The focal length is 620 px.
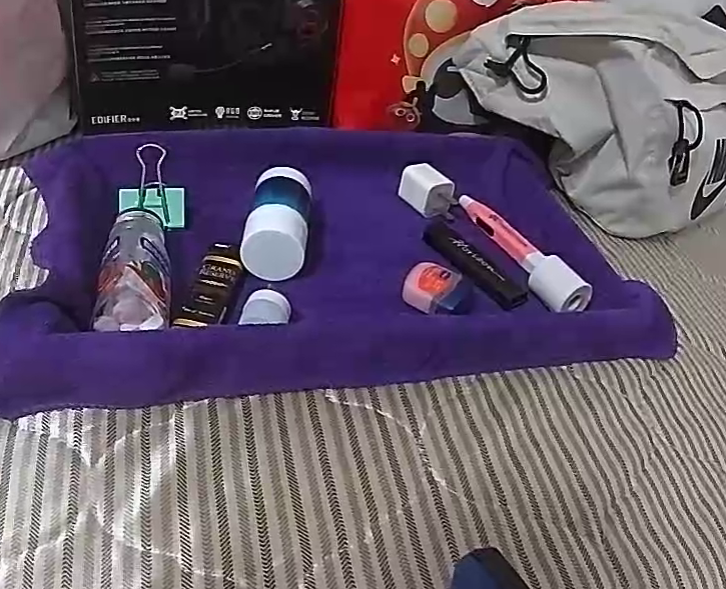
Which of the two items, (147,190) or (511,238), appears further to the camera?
(511,238)

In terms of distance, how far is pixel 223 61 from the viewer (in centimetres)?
45.8

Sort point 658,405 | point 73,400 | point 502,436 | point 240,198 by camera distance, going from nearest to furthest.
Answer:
point 73,400, point 502,436, point 658,405, point 240,198

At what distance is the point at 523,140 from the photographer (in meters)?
0.494

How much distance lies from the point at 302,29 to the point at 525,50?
17.3 centimetres

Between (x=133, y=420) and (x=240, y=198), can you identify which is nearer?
(x=133, y=420)

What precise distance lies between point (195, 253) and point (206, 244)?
12 mm

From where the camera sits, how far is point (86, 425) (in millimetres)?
252

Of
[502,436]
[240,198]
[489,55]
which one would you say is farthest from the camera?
[489,55]

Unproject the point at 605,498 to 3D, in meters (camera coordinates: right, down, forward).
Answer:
(0.125, 0.094, 0.278)

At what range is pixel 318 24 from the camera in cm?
46.1

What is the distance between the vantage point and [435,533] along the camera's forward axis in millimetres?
247

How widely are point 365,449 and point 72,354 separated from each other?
0.449 feet

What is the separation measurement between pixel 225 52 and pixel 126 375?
0.307 metres

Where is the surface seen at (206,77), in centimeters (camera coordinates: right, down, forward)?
(-11.6, -17.7, 46.2)

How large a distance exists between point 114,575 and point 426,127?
17.19 inches

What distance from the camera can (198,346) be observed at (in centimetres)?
25.7

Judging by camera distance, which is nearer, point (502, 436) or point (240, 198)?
point (502, 436)

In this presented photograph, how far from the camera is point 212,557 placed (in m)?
0.218

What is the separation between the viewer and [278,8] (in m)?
0.443

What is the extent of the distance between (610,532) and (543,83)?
0.307m

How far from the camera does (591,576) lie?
0.241 m

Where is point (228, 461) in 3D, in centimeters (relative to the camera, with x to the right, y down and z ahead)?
(-5.7, 7.3, 25.5)
